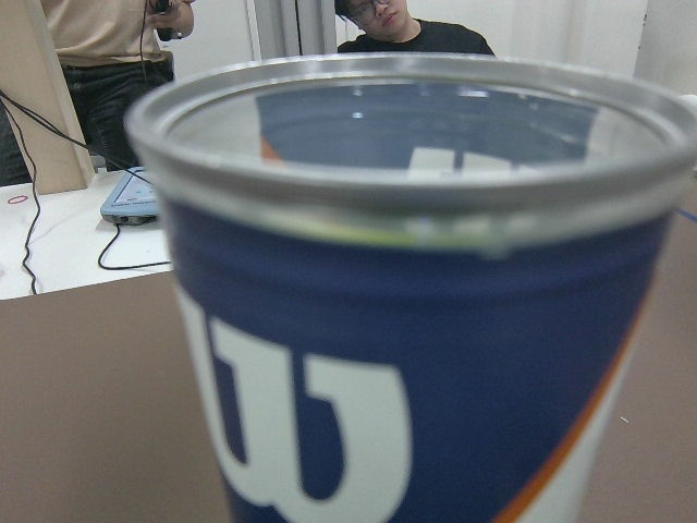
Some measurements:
depth of the point at (362, 427) - 5.5 inches.
the point at (122, 33) z distance from camera - 52.4 inches.
greater camera distance (the point at (109, 93), the point at (144, 422)) - The point at (109, 93).
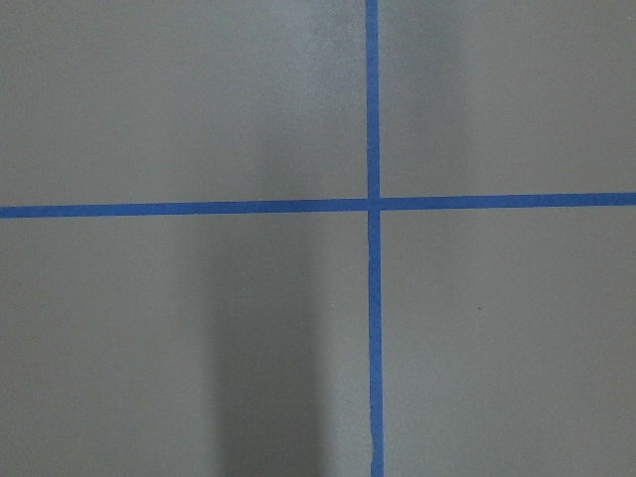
depth of the point at (607, 194) - 14.0 inches.
the point at (513, 411) z distance from camera - 14.0 inches.
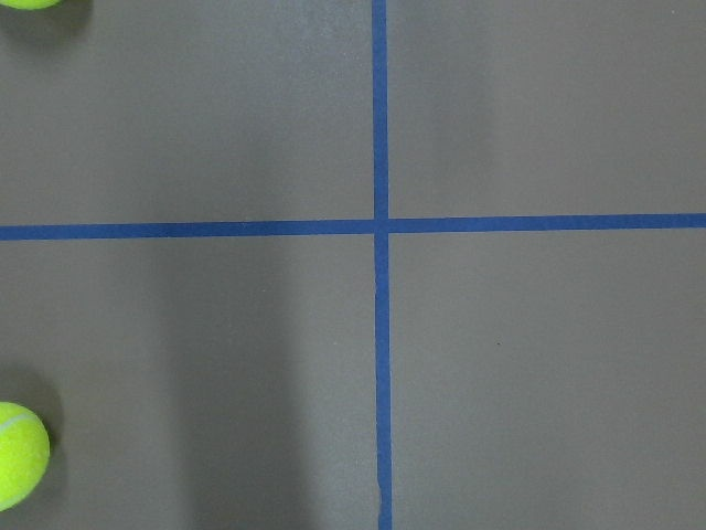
depth of the point at (128, 63) - 13.8 inches.
the point at (382, 125) z distance from camera - 13.9 inches.
